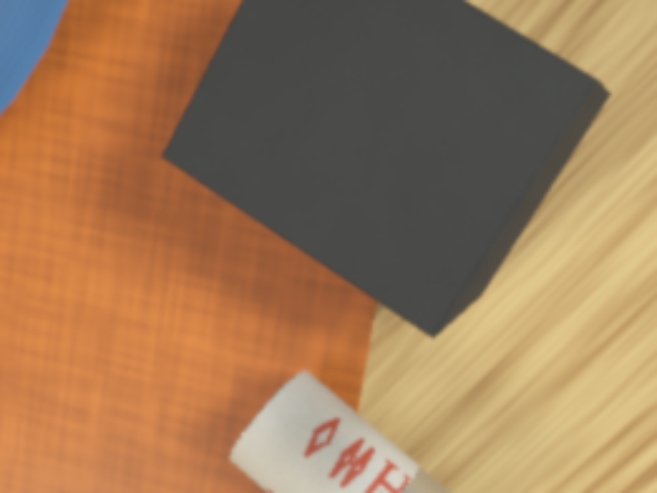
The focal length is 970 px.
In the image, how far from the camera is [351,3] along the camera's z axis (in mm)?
164

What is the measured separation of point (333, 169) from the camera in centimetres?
16.8

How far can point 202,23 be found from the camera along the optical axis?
0.228 metres

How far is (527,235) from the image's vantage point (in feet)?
0.688

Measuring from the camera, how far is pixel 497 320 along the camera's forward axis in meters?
0.214

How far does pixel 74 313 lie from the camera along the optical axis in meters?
0.248

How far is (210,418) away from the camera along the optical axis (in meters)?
0.239
